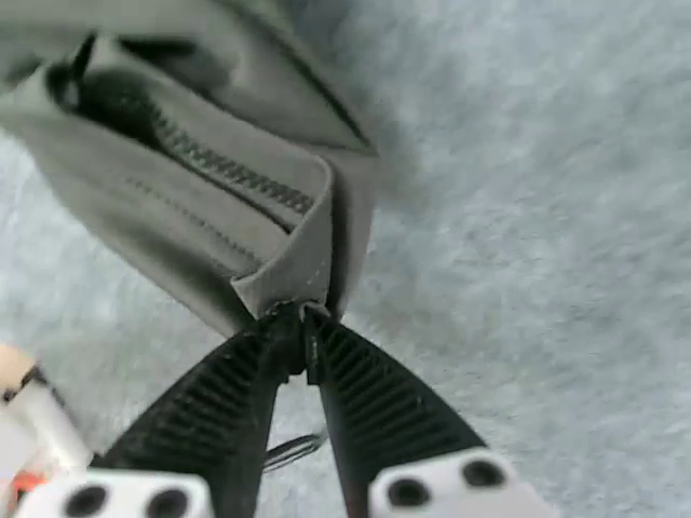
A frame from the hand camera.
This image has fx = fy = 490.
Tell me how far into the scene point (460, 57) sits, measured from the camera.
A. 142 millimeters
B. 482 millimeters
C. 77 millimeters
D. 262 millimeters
A
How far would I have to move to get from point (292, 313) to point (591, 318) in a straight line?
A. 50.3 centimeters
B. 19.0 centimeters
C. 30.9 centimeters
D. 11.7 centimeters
D
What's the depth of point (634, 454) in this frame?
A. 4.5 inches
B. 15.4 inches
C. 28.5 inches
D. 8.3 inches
D
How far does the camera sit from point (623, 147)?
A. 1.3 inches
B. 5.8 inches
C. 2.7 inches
B
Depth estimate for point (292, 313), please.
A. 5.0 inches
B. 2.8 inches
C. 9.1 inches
A
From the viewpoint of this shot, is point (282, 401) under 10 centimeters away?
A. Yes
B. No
B
